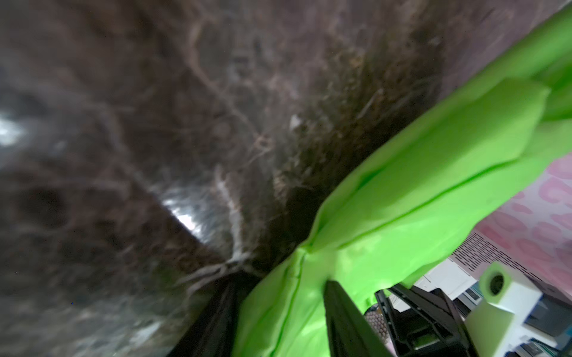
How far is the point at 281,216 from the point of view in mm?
79

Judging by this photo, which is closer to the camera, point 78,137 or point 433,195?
point 78,137

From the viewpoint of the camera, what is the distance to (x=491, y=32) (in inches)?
3.44

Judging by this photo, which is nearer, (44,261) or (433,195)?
(44,261)

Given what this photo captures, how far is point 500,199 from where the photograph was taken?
89mm

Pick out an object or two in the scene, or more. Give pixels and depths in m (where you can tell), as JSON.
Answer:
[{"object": "green raincoat", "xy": [402, 191]}, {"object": "counter", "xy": [155, 154], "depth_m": 0.045}]

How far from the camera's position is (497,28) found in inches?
3.49

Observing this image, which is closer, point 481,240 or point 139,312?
point 139,312

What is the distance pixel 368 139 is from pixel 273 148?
45mm

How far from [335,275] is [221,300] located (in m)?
0.05

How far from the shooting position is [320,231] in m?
0.08

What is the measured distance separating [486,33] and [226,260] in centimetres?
14.1

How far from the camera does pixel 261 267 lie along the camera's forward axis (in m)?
0.09

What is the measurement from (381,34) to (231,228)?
0.07 meters

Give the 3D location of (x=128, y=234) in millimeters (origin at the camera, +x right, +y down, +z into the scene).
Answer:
(-39, 14, 51)

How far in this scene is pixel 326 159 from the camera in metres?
0.07

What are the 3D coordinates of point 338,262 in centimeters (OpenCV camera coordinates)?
(2.3, 3.1, 7.9)

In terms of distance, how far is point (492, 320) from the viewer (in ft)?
0.58
